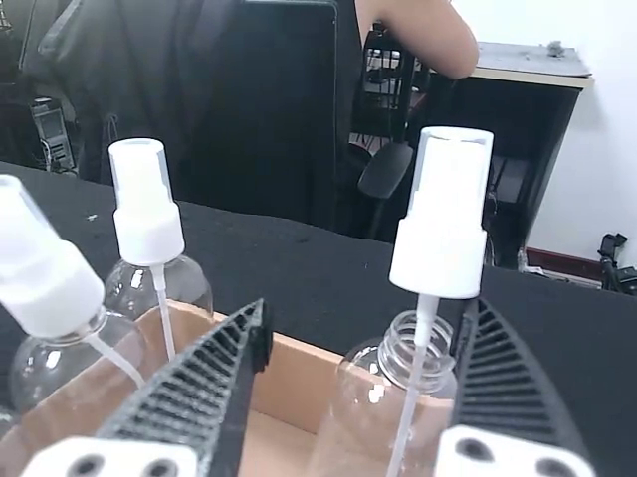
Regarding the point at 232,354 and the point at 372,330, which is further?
the point at 372,330

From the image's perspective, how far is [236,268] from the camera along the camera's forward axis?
314 mm

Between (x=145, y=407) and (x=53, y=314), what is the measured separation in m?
0.053

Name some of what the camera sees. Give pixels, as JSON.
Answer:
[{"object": "bottle", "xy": [383, 402]}]

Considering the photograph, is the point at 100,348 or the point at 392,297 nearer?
the point at 100,348

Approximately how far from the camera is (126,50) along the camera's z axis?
453 millimetres

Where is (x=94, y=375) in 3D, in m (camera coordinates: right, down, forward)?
(-0.065, 0.042, 0.135)

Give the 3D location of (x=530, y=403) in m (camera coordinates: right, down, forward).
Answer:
(0.041, 0.031, 0.084)

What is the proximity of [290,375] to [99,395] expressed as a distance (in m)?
0.087

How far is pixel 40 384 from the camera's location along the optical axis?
0.425ft

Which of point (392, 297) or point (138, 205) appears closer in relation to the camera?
point (138, 205)

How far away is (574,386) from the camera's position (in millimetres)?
232

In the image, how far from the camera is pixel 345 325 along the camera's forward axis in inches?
10.61

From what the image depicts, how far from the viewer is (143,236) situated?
6.20 inches

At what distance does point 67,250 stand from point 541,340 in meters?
0.245

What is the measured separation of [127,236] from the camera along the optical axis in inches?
6.22

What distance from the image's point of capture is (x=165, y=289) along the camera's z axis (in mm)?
170

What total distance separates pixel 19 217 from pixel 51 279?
0.018m
